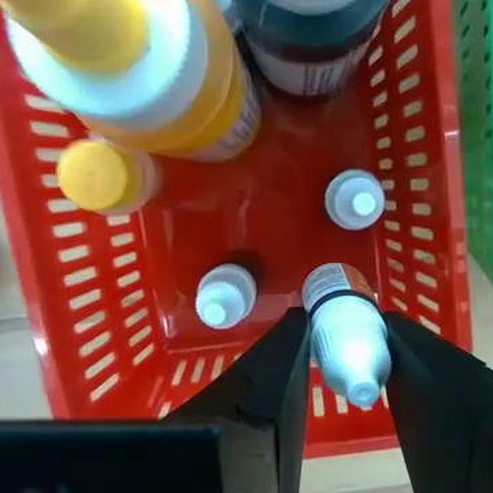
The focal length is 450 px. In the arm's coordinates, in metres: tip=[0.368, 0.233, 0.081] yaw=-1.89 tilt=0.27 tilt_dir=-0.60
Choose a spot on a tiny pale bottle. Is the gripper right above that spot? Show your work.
Tiny pale bottle: at (345, 341)
Going straight down, the gripper lands at: (346, 328)
Error right in the image ≈ -0.003 m
Error up in the image ≈ 0.003 m
Image right, in the arm's axes = (cos(yaw), sin(yaw)) = (cos(-1.89), sin(-1.89)) = (-0.314, -0.949)
Image up, in the arm's axes = (-sin(yaw), cos(yaw)) = (0.949, -0.314)
Move = error right × image right + error up × image up = -0.003 × (-0.314, -0.949) + 0.003 × (0.949, -0.314) = (0.004, 0.002) m
Goal = tip + move = (0.368, 0.233) + (0.004, 0.002) = (0.372, 0.235) m
Distance to move = √(0.004² + 0.002²) = 0.004 m
Lined up (within 0.02 m)? 0.004 < 0.02, so yes
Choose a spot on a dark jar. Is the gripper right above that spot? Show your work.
Dark jar: at (307, 40)
Going straight down, the gripper lands at: (346, 328)
Error right in the image ≈ -0.010 m
Error up in the image ≈ 0.063 m
Image right, in the arm's axes = (cos(yaw), sin(yaw)) = (cos(-1.89), sin(-1.89)) = (-0.314, -0.949)
Image up, in the arm's axes = (-sin(yaw), cos(yaw)) = (0.949, -0.314)
Move = error right × image right + error up × image up = -0.010 × (-0.314, -0.949) + 0.063 × (0.949, -0.314) = (0.063, -0.010) m
Goal = tip + move = (0.368, 0.233) + (0.063, -0.010) = (0.431, 0.223) m
Distance to move = √(0.063² + (-0.010)²) = 0.064 m
Lined up (within 0.02 m)? 0.064 ≥ 0.02, so no
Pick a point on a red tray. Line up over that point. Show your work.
Red tray: at (82, 274)
Going straight down, the gripper lands at: (346, 328)
Error right in the image ≈ -0.073 m
Error up in the image ≈ 0.012 m
Image right, in the arm's axes = (cos(yaw), sin(yaw)) = (cos(-1.89), sin(-1.89)) = (-0.314, -0.949)
Image up, in the arm's axes = (-sin(yaw), cos(yaw)) = (0.949, -0.314)
Move = error right × image right + error up × image up = -0.073 × (-0.314, -0.949) + 0.012 × (0.949, -0.314) = (0.034, 0.066) m
Goal = tip + move = (0.368, 0.233) + (0.034, 0.066) = (0.402, 0.299) m
Distance to move = √(0.034² + 0.066²) = 0.074 m
Lined up before moving (within 0.02 m)? 0.074 ≥ 0.02, so no
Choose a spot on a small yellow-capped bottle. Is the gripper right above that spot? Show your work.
Small yellow-capped bottle: at (99, 174)
Going straight down, the gripper lands at: (346, 328)
Error right in the image ≈ -0.057 m
Error up in the image ≈ 0.037 m
Image right, in the arm's axes = (cos(yaw), sin(yaw)) = (cos(-1.89), sin(-1.89)) = (-0.314, -0.949)
Image up, in the arm's axes = (-sin(yaw), cos(yaw)) = (0.949, -0.314)
Move = error right × image right + error up × image up = -0.057 × (-0.314, -0.949) + 0.037 × (0.949, -0.314) = (0.053, 0.042) m
Goal = tip + move = (0.368, 0.233) + (0.053, 0.042) = (0.421, 0.275) m
Distance to move = √(0.053² + 0.042²) = 0.068 m
Lined up (within 0.02 m)? 0.068 ≥ 0.02, so no
